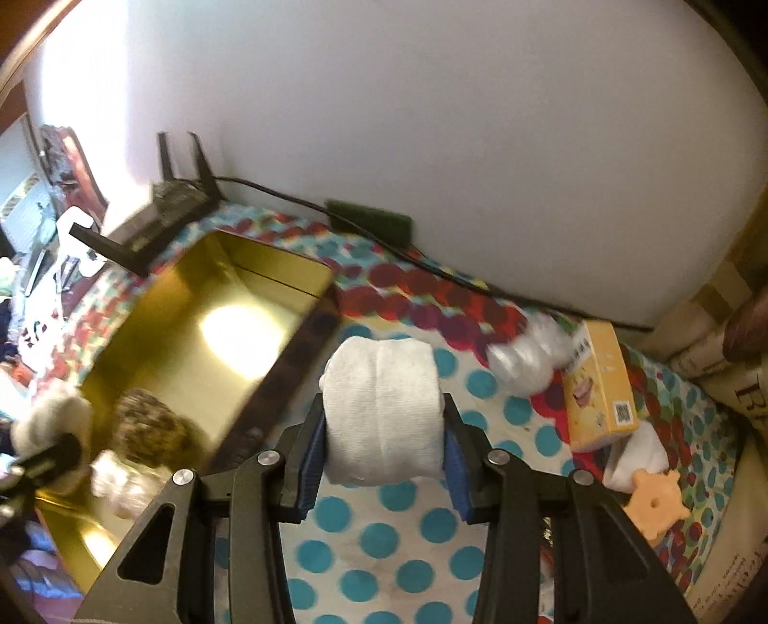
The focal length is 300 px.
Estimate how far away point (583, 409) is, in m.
0.17
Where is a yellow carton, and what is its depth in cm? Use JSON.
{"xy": [595, 382], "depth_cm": 15.7}
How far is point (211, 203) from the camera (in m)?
0.33
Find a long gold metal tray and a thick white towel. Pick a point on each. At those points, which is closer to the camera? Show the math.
Long gold metal tray: at (222, 339), depth ~ 22.6 cm
Thick white towel: at (382, 399), depth ~ 10.0 cm
Compare the depths: 10.0 < 22.6
Closer to the camera: thick white towel
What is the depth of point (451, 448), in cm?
8.7
